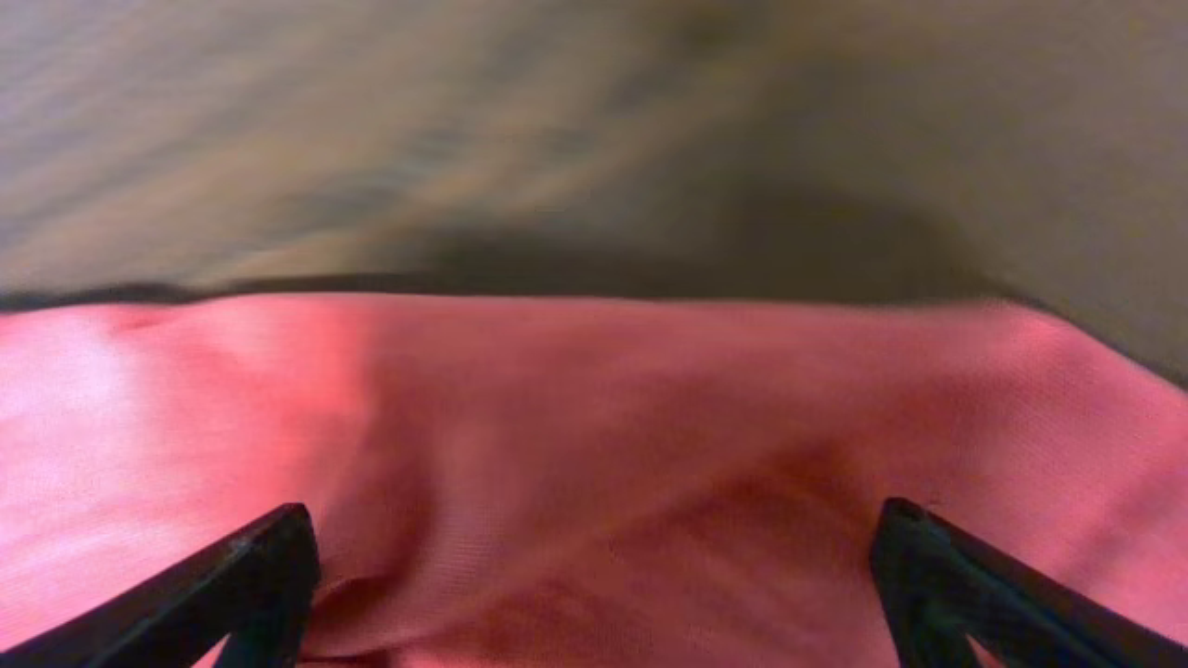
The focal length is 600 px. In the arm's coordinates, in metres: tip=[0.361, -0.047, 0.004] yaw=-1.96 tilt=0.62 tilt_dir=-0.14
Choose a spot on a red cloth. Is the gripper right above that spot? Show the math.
Red cloth: at (591, 472)
Going straight down, the gripper lands at: (603, 535)
Offset right in the image ≈ -0.002 m
Offset up in the image ≈ 0.011 m
Image right, in the arm's axes = (cos(yaw), sin(yaw)) = (cos(-1.96), sin(-1.96)) = (-0.379, -0.925)
Image up, in the arm's axes = (-sin(yaw), cos(yaw)) = (0.925, -0.379)
Move = offset right × image right + offset up × image up = -0.002 × (-0.379, -0.925) + 0.011 × (0.925, -0.379) = (0.011, -0.002) m
Target = tip + move = (0.361, -0.047) + (0.011, -0.002) = (0.372, -0.049) m
Length of the move = √(0.011² + (-0.002)²) = 0.011 m
Lined up (within 0.02 m)? 0.011 < 0.02, so yes
